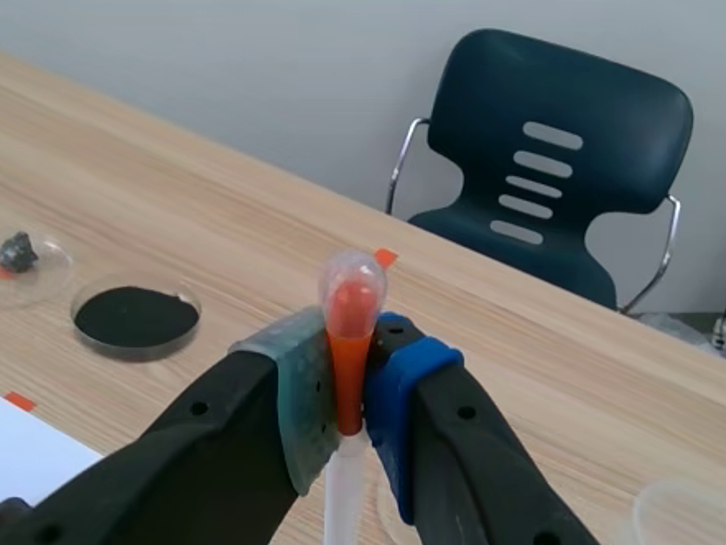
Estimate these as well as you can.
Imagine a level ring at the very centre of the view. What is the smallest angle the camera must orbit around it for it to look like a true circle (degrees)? 55
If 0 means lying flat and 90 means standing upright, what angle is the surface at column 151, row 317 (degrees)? 3
